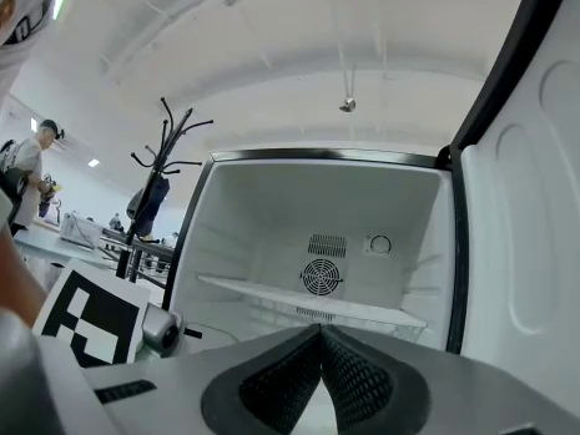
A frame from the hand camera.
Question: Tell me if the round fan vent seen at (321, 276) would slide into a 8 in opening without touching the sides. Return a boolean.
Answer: true

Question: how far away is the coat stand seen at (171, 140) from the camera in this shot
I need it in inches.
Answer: The camera is 36.6 in from the coat stand seen at (171, 140).

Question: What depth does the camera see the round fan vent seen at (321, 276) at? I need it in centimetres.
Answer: 44.1 cm from the camera.

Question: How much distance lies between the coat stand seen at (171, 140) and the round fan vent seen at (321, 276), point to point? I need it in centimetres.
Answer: Looks like 122.5 cm.

